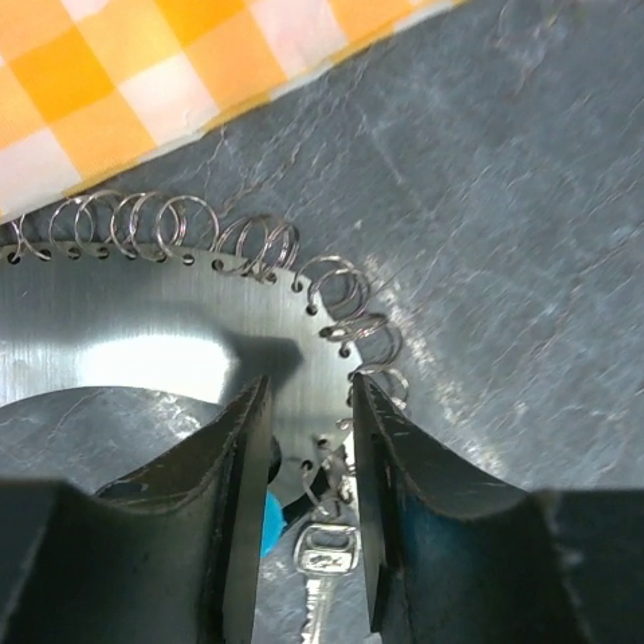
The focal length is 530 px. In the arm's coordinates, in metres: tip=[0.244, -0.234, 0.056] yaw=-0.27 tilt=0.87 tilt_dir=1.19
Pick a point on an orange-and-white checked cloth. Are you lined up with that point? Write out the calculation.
Orange-and-white checked cloth: at (19, 101)
Spot straight below the gripper: (298, 373)
Error right in the image ≈ -0.091 m
Error up in the image ≈ 0.091 m
Image right, in the arm's axes = (cos(yaw), sin(yaw)) = (cos(-0.27), sin(-0.27)) = (0.964, -0.267)
Image up, in the arm's axes = (-sin(yaw), cos(yaw)) = (0.267, 0.964)
Move = error right * image right + error up * image up = -0.091 * (0.964, -0.267) + 0.091 * (0.267, 0.964) = (-0.063, 0.112) m
Goal = tip + move = (0.244, -0.234) + (-0.063, 0.112) = (0.181, -0.122) m
Distance to move = sqrt((-0.063)^2 + 0.112^2) = 0.129 m
Lined up (within 0.02 m)? 0.129 >= 0.02, so no
